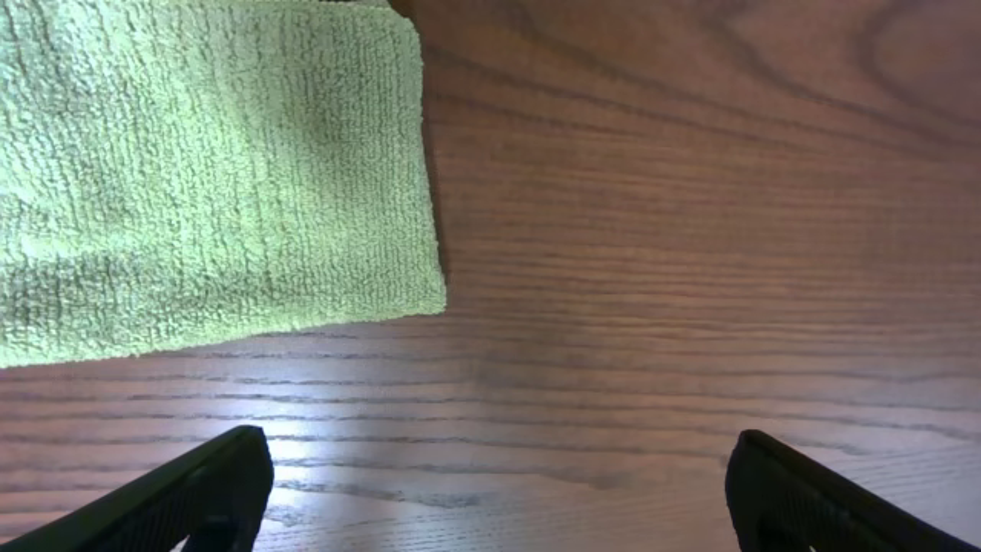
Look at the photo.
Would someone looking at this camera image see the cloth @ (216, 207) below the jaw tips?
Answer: no
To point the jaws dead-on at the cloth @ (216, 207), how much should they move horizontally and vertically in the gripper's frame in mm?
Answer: left 98 millimeters; up 17 millimeters
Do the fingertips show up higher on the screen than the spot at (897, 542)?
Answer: yes
